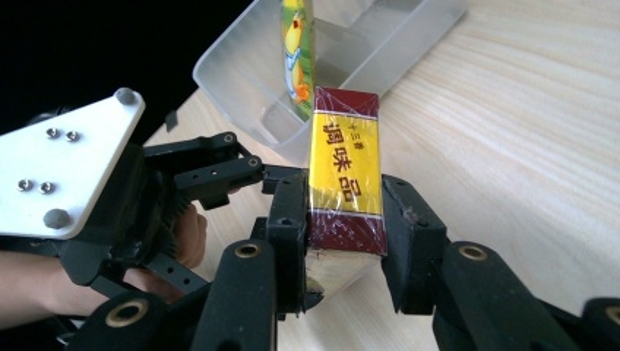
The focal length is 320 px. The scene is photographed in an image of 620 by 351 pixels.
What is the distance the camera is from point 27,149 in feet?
0.398

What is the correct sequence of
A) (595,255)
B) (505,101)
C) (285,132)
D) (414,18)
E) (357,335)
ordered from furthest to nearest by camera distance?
(285,132) > (414,18) > (505,101) > (357,335) > (595,255)

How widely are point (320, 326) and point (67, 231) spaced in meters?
0.161

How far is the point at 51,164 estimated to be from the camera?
0.121 metres

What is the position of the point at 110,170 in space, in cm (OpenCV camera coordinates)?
(-7.9, -0.2, 12.6)

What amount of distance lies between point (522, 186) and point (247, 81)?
10.79 inches

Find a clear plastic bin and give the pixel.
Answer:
(408, 40)

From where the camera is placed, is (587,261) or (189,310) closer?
(189,310)

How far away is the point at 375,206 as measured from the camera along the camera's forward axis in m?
0.086

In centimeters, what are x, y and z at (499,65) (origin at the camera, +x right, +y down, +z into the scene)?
(14.5, -8.5, 24.2)

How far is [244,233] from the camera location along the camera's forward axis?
0.299 meters

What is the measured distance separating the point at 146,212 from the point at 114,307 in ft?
0.394

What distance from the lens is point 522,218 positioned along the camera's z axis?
18.3 centimetres

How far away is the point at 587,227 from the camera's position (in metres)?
0.165

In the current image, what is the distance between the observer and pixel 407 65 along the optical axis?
27.5 cm

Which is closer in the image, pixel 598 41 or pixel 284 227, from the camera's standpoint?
pixel 284 227

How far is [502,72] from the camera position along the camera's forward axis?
0.237 meters

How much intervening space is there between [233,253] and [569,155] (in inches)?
8.24
